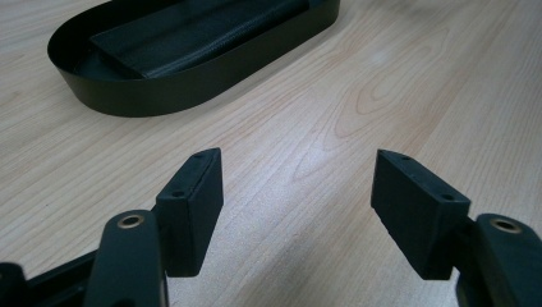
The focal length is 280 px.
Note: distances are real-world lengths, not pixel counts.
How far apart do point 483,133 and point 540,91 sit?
0.079m

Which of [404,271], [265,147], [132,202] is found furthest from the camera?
[265,147]

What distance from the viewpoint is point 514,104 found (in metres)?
0.202

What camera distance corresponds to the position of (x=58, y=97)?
21.4 centimetres

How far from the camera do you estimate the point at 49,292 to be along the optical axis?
58mm

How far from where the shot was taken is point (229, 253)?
5.16 inches

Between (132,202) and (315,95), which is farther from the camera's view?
(315,95)

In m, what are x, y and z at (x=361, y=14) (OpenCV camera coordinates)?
(0.103, -0.156, 0.310)

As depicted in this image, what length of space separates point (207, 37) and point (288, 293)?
0.200 metres

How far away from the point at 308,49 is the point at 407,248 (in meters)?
0.219

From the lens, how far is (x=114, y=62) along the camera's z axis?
217mm

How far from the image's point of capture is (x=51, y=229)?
0.140 metres

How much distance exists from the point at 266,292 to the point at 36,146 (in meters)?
0.175

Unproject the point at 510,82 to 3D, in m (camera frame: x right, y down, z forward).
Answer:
(0.193, -0.056, 0.219)

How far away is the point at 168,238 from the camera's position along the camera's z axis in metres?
0.070

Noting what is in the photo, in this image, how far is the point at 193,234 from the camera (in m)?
0.071

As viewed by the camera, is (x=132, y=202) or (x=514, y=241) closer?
(x=514, y=241)

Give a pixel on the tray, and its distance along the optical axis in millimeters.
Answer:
(177, 91), 188 millimeters
